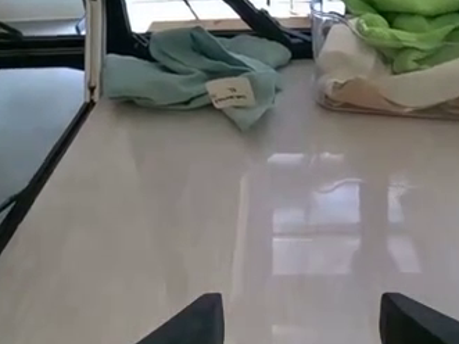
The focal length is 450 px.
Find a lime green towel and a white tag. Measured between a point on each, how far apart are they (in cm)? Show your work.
Lime green towel: pixel (427, 24), depth ≈ 47.2 cm
White tag: pixel (230, 89), depth ≈ 47.8 cm
Gap across the image ≈ 21.9 cm
Depth gap = 47.8 - 47.2 = 0.6 cm
Straight-line distance = sqrt(gap across the image^2 + depth gap^2) = sqrt(21.9^2 + 0.6^2) = 21.9 cm
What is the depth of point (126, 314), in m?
0.308
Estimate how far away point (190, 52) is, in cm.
49.5
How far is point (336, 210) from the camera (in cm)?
37.9
